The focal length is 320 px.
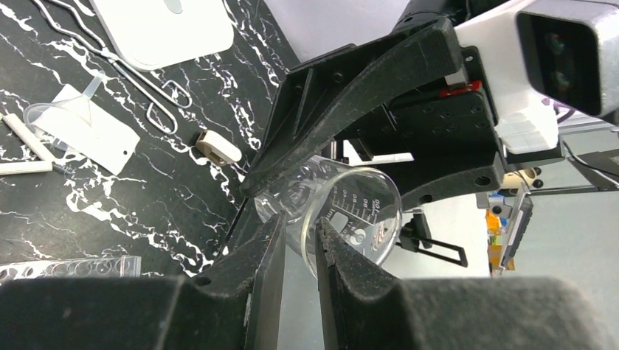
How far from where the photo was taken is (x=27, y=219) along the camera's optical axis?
30.2cm

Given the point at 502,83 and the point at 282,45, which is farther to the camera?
the point at 282,45

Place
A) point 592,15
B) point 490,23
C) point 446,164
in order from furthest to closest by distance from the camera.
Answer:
point 446,164, point 490,23, point 592,15

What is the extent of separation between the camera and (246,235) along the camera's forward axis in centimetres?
55.0

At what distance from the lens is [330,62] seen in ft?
0.559

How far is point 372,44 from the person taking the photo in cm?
15.3

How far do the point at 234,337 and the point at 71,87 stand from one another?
0.399 metres

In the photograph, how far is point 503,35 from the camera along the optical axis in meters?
0.147

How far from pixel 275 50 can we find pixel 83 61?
38.9cm

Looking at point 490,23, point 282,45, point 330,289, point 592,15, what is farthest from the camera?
point 282,45

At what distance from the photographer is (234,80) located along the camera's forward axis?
560mm

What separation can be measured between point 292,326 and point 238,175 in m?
0.312

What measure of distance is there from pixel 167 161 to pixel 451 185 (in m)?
0.375

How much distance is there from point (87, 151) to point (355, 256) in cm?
36.9

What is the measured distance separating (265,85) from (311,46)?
190 mm

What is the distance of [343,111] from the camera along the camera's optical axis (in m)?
0.153

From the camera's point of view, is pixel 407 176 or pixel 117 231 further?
pixel 117 231

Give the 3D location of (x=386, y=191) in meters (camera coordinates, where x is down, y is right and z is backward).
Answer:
(0.009, 0.040, -0.167)

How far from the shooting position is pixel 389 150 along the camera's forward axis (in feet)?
0.695

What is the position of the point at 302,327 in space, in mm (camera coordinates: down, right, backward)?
(307, -13, -635)

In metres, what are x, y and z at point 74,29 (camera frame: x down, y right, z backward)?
(-0.165, -0.266, -0.353)

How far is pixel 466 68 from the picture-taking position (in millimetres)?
160

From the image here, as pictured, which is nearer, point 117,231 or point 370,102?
point 370,102
